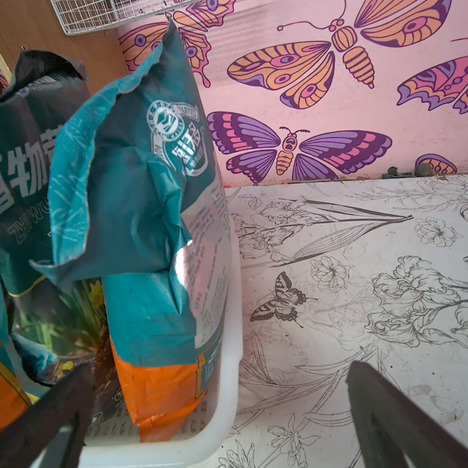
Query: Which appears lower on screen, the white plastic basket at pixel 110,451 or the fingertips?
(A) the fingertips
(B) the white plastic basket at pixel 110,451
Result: B
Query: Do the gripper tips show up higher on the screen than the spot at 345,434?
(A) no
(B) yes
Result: B
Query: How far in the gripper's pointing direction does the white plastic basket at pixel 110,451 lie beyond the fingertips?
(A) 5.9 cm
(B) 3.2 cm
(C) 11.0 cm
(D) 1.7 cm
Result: B
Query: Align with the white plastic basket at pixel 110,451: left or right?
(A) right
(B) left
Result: B
